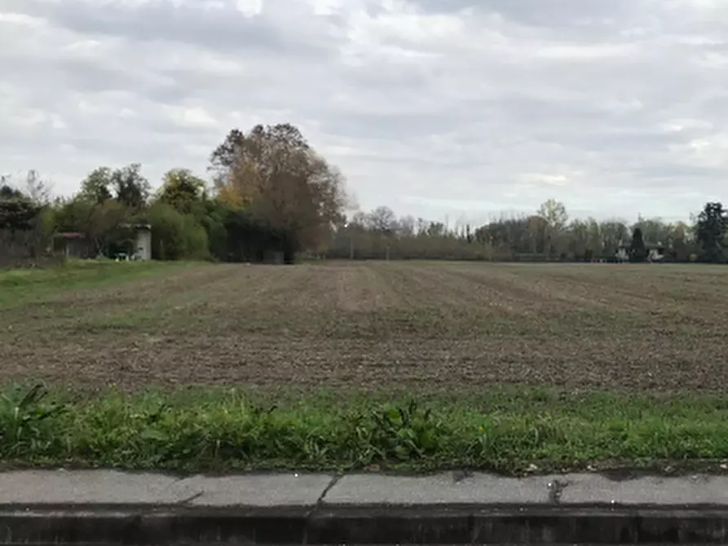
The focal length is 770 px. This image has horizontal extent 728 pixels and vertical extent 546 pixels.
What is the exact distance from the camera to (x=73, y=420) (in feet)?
20.0

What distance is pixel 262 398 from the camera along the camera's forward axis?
31.0ft

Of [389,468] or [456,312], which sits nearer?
[389,468]

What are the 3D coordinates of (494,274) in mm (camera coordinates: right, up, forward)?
(10132, -95, 59875)

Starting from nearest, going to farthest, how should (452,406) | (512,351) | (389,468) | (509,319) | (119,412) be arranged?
(389,468) → (119,412) → (452,406) → (512,351) → (509,319)

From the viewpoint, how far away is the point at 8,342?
16500 millimetres

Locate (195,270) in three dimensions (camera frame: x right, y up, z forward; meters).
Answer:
(-12.40, 0.21, 56.66)

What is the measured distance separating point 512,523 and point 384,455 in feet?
4.12

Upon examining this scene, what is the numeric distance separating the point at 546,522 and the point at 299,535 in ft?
4.68

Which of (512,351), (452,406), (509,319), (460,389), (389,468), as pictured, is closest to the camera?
(389,468)

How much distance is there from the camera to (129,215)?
7581cm

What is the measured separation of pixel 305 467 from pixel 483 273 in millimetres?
57487

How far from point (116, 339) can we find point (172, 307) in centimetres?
841

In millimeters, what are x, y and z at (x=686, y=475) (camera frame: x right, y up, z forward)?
(2120, -1334, 5074)

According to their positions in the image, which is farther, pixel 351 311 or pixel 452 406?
pixel 351 311

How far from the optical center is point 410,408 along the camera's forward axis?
19.5 feet

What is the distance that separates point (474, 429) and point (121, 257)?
67.1 metres

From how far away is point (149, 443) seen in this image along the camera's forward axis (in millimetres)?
5609

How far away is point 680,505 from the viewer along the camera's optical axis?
452 centimetres

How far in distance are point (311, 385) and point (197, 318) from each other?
1221 centimetres

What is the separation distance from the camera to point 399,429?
5.62 metres

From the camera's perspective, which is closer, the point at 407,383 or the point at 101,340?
the point at 407,383

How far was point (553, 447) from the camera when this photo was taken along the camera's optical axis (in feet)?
18.4
